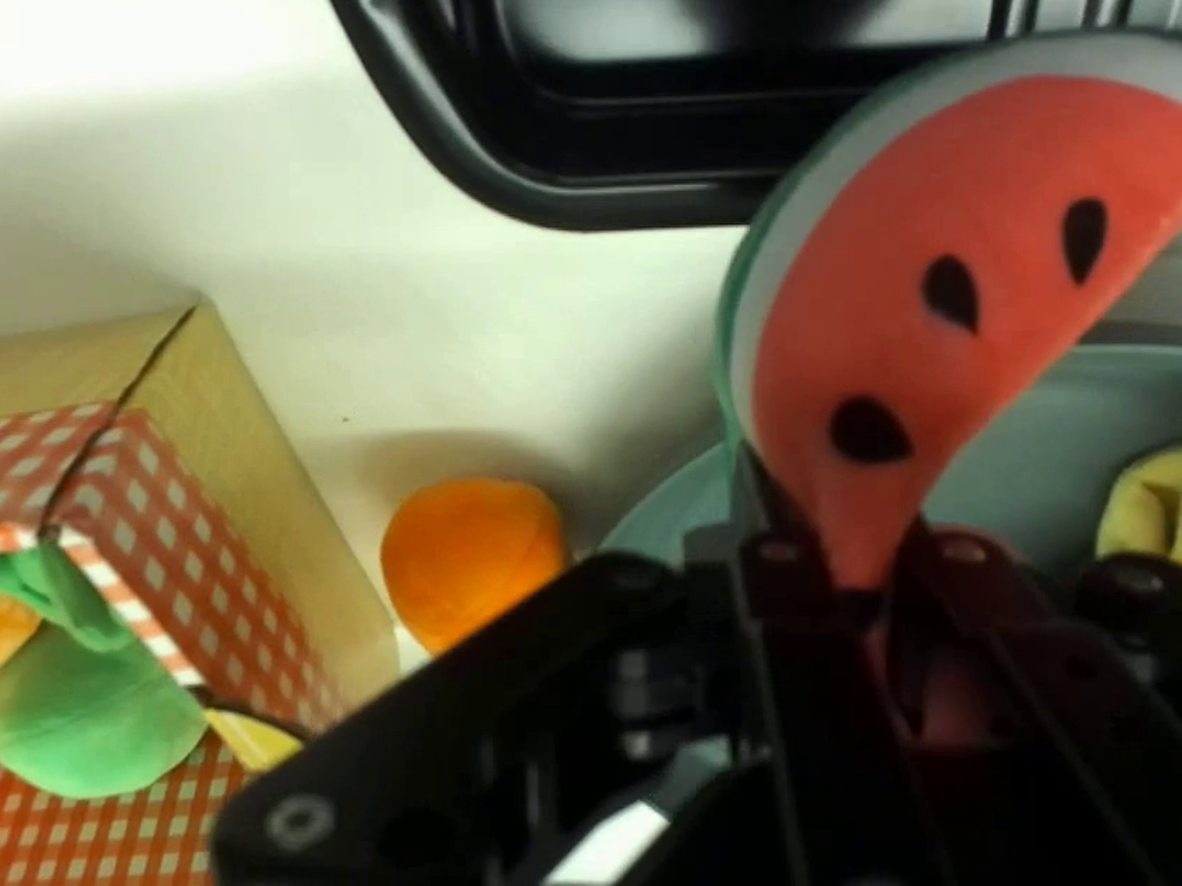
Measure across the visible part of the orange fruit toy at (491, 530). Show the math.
Real size ~ 5.1 cm
Opposite edges: (392, 597), (546, 494)
Apparent size = sqrt((546 - 392)**2 + (597 - 494)**2) = 185 px
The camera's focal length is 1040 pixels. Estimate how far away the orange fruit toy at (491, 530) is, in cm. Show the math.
Distance from the camera = focal length * real size / apparent size = 1040 * 5.1 / 185 = 28.7 cm
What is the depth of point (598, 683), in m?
0.11
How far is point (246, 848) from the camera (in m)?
0.08
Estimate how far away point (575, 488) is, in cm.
30.1
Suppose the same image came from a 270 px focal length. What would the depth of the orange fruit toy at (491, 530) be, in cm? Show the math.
Distance from the camera = focal length * real size / apparent size = 270 * 5.1 / 185 = 7.4 cm
